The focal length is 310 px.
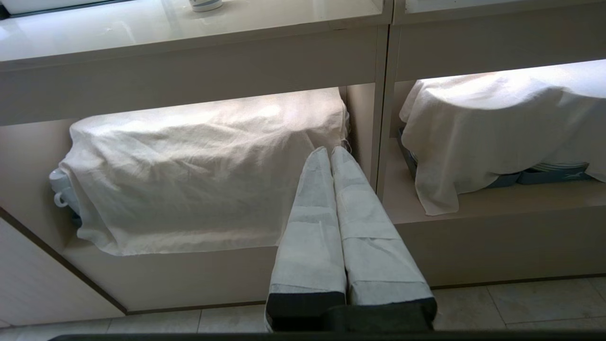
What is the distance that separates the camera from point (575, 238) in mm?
843

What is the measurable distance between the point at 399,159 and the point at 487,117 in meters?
0.281

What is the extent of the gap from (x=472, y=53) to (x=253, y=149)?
478 millimetres

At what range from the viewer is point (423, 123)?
75.4cm

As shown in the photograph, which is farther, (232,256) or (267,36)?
(232,256)

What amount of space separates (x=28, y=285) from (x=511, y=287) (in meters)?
1.479

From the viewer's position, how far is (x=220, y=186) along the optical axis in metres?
0.761

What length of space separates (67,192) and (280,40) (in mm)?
688

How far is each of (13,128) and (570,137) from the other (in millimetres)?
1271

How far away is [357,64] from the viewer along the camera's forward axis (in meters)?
0.472

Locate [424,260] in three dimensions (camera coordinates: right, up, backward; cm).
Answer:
(34.7, -24.7, -89.1)

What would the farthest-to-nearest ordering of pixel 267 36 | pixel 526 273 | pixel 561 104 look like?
pixel 526 273 → pixel 561 104 → pixel 267 36

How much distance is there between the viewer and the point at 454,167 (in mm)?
739

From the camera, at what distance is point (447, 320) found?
966mm

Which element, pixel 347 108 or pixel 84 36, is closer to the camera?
pixel 84 36

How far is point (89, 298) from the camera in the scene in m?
0.940

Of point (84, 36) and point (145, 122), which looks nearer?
point (84, 36)

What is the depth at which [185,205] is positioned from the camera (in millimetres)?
787

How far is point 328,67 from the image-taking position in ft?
1.546

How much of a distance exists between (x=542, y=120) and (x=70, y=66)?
905 mm

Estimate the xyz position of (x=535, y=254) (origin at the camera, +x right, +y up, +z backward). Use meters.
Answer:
(0.673, -0.233, -0.896)

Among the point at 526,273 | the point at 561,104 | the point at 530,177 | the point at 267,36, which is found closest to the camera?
the point at 267,36

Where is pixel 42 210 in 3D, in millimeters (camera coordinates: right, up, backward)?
(-648, -90, -756)
